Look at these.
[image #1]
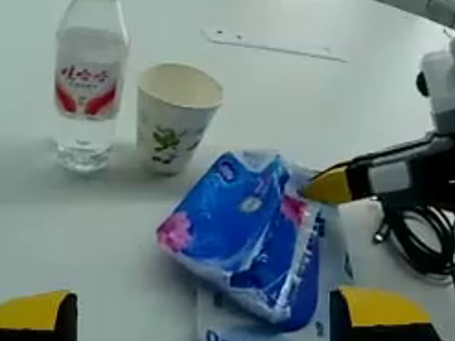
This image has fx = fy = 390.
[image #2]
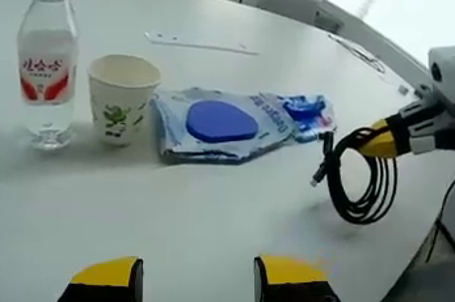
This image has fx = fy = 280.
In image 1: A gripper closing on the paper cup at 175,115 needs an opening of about 0.062 m.
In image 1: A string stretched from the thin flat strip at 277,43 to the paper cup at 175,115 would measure 0.422 m.
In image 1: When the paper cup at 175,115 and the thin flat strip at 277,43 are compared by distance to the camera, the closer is the paper cup.
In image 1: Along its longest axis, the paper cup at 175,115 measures 0.096 m.
